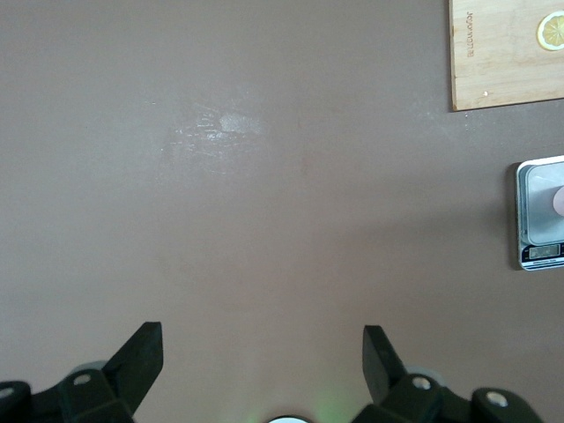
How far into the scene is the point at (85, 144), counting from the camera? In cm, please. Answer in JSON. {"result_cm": 62}
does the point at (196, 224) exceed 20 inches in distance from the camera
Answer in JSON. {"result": true}
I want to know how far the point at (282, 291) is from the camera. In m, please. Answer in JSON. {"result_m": 0.67}
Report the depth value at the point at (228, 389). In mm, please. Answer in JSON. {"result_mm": 705}
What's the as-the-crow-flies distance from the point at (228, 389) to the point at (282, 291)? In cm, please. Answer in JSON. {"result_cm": 24}
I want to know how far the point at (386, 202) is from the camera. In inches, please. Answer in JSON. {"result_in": 25}
